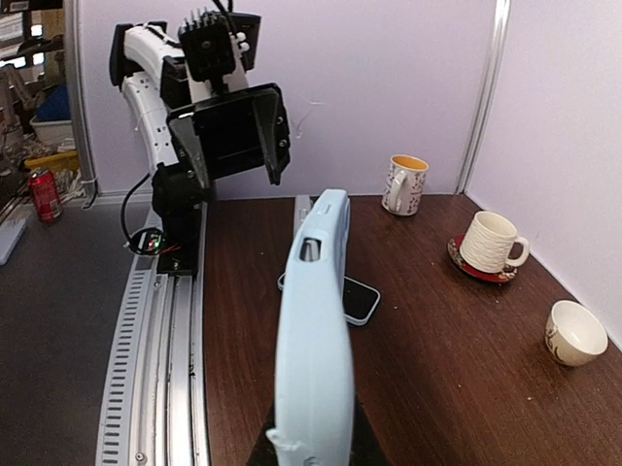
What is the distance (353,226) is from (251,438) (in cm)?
46.7

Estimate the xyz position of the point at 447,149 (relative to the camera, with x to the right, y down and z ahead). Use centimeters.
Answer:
(37.3, -22.8, 86.8)

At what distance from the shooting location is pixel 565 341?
0.364 m

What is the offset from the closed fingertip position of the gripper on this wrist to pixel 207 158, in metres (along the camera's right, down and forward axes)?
(-0.097, -0.118, 0.185)

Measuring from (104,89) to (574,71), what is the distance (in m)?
1.025

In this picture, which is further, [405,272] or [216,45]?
[405,272]

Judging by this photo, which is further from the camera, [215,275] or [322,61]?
[322,61]

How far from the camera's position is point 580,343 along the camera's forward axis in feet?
1.318

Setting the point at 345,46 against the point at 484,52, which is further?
the point at 484,52

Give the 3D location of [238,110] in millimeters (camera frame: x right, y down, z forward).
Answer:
(-64, -99, 255)

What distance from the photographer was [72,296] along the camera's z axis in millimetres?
418

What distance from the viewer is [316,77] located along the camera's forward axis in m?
0.679

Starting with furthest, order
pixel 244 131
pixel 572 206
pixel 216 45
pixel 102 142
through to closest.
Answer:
pixel 102 142
pixel 572 206
pixel 244 131
pixel 216 45

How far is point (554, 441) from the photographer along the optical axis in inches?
11.42

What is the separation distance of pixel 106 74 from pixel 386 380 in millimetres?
761

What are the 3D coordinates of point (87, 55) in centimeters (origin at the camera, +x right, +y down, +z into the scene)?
(-47.8, -36.7, 51.0)

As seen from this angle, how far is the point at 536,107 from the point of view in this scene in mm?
636

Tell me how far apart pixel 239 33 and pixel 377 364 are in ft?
1.366

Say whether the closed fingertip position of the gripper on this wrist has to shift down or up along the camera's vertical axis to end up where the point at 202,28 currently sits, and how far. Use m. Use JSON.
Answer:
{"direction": "up", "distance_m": 0.195}

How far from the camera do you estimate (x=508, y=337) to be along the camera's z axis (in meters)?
0.449

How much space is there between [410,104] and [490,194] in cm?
33.6

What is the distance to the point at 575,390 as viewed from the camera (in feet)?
1.156

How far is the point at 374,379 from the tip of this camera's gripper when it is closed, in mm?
328

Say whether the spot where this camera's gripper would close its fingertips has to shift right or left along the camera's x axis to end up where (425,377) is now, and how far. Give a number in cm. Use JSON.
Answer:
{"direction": "right", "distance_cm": 14.1}

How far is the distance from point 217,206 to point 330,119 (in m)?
0.327

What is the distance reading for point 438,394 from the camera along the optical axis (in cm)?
36.5

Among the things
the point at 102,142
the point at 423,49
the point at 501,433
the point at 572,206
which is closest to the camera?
the point at 501,433
